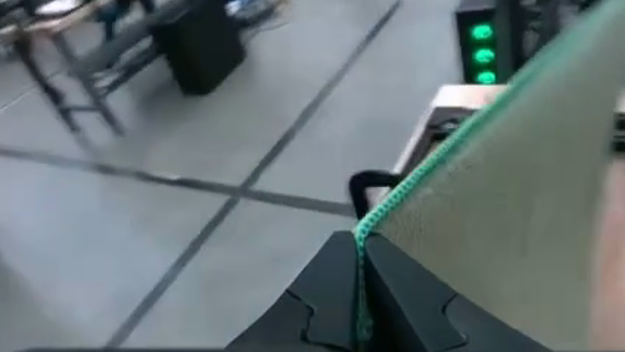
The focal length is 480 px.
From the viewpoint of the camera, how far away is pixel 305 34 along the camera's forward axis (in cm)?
402.9

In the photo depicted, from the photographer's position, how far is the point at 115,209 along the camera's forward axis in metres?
2.782

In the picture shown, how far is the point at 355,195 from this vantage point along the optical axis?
2.546 feet

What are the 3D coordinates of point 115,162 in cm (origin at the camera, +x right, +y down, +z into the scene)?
(-133.6, -9.0, 326.1)

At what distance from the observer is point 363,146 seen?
250.4 cm

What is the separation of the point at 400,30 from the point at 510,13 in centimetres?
152.1

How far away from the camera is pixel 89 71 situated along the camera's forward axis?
3468 millimetres

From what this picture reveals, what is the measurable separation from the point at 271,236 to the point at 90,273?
0.967 meters

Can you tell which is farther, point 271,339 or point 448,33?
point 448,33

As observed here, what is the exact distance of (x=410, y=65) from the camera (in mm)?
3026

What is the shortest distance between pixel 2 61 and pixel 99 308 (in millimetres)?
4652

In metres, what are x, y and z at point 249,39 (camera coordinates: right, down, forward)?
(-0.571, -1.251, 4.363)

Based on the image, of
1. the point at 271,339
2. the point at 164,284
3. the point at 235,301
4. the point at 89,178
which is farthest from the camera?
the point at 89,178

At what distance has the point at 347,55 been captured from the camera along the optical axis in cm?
343.8

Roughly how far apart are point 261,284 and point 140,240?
85.3 cm

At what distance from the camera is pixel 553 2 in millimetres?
2507

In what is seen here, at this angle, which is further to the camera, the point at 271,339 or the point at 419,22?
the point at 419,22

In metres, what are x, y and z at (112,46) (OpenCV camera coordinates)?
(-1.479, -0.961, 3.545)

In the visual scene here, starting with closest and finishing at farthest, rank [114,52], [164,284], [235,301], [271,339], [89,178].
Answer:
[271,339], [235,301], [164,284], [89,178], [114,52]

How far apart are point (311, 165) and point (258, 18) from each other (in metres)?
2.555

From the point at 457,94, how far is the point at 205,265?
5.128ft

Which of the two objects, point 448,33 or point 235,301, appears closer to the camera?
point 235,301

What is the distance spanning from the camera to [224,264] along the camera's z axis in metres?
2.131
